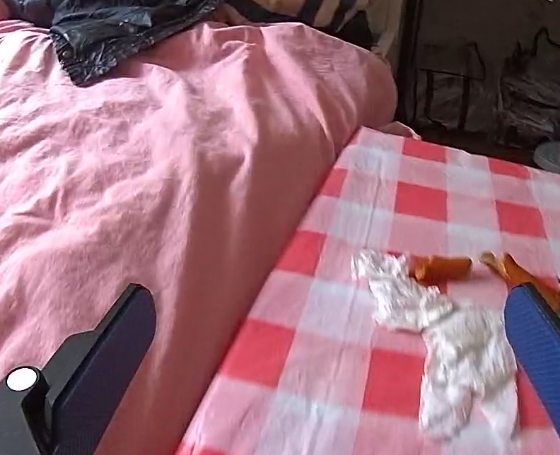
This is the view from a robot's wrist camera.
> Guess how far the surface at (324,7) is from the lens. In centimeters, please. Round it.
69
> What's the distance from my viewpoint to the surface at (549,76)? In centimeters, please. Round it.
128
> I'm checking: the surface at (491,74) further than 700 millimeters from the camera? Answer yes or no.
Yes
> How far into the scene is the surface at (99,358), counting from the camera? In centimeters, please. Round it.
9
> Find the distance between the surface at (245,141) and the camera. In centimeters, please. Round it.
42
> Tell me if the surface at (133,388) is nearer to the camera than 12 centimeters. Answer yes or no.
No
